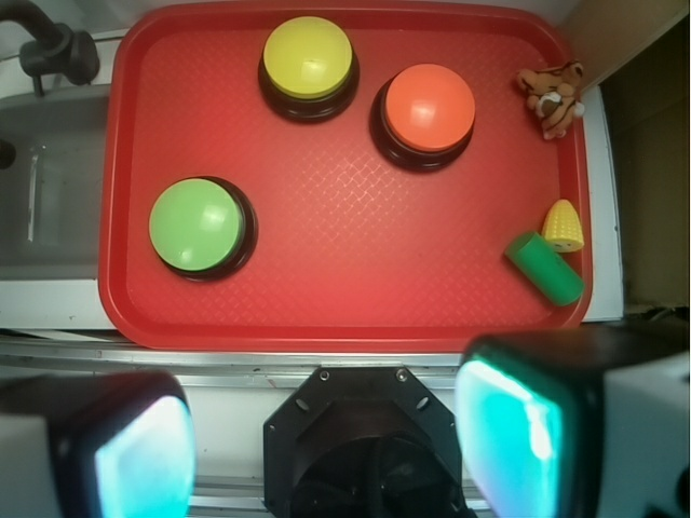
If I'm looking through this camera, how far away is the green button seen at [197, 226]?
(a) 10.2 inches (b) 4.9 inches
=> (a) 10.2 inches
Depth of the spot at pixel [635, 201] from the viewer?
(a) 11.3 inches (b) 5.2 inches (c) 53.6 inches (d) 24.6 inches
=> (a) 11.3 inches
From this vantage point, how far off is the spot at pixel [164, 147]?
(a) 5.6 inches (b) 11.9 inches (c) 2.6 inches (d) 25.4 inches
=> (b) 11.9 inches
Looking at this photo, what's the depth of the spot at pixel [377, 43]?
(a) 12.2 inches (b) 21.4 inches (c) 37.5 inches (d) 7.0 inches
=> (a) 12.2 inches
